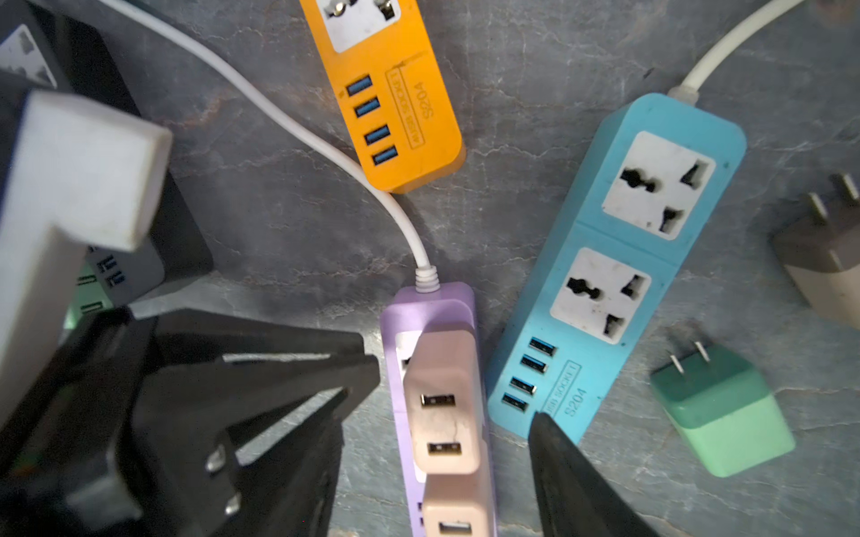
**If a person looks straight into the lens, is the orange power strip at (x=400, y=117) on their right side relative to the green plug?**
Yes

**A vertical line starts at the photo's centre and slides sideways. To cross the green plug before reaching a side edge, which way should it slide, left or right?**
Right

**If you widened the canvas to add room next to the blue power strip at (x=605, y=260) on the side away from the purple power strip at (x=427, y=302), which edge would you extend, right or left?**
Right

**Suppose someone mistakenly exchanged the positions of the purple power strip at (x=427, y=302) and the blue power strip at (x=605, y=260). Would the blue power strip at (x=605, y=260) end up on the left or right of the purple power strip at (x=427, y=302) from this camera's view?**
Left

